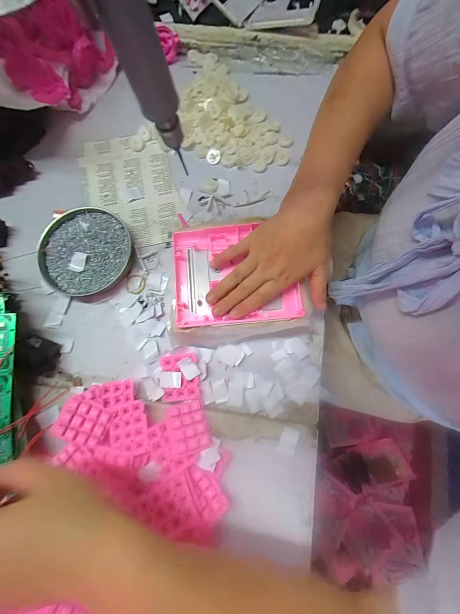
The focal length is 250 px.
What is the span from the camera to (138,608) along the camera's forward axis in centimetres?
15.4

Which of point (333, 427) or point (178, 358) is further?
point (333, 427)

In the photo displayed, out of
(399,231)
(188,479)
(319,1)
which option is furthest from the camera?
(319,1)

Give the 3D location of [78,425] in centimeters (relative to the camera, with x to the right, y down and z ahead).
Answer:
(-18.3, 14.3, 30.2)

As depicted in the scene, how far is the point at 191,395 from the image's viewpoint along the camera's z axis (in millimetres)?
330

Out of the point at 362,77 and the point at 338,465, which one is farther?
the point at 338,465

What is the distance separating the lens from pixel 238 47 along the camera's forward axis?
17.59 inches

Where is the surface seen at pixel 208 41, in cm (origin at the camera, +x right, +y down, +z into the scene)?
(-4.0, -47.9, 45.2)

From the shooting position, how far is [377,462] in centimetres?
84.6

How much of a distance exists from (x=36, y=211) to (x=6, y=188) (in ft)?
0.186

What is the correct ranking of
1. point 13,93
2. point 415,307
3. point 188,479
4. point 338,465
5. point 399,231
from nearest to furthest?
1. point 415,307
2. point 399,231
3. point 188,479
4. point 13,93
5. point 338,465

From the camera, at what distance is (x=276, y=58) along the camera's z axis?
0.440 meters

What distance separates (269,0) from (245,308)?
23.88 inches

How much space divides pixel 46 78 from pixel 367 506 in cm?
133.0

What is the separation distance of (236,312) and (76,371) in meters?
0.241

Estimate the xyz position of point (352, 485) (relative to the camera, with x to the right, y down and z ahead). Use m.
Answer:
(0.406, 0.593, 0.830)

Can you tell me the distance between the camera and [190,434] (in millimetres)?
308

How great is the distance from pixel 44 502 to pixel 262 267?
28.6cm

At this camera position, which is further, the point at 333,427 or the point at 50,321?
the point at 333,427

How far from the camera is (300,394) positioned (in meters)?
0.335

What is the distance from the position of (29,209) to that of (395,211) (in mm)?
533

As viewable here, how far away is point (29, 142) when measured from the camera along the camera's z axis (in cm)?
42.8

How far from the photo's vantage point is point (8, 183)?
1.333 feet
